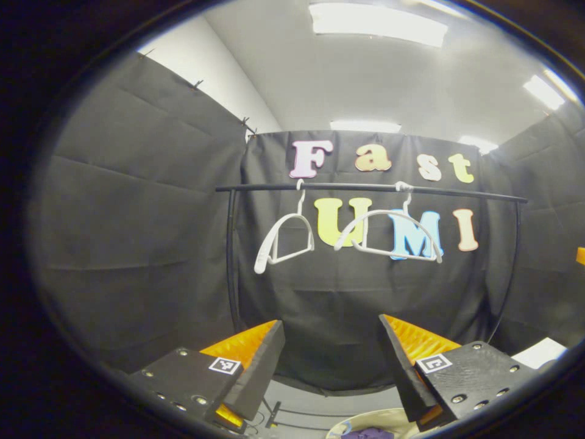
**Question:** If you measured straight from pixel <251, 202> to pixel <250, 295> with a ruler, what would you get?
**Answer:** Looks like 60.4 cm.

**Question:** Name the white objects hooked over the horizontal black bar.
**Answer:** They are clothes hangers.

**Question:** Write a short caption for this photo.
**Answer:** A gripper with orange-and-black fingers faces a clothing rack in front of a black backdrop with colorful letters.

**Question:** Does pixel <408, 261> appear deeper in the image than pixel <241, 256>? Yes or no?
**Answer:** no

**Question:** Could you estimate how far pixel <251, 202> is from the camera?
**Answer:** Looks like 111.3 cm.

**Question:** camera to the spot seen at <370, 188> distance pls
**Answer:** Roughly 41.7 cm from the viewpoint.

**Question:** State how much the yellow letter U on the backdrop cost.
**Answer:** I can't tell what the letter cost from a photo.

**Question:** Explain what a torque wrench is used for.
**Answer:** A torque wrench is used to tighten bolts or nuts to a specific torque.

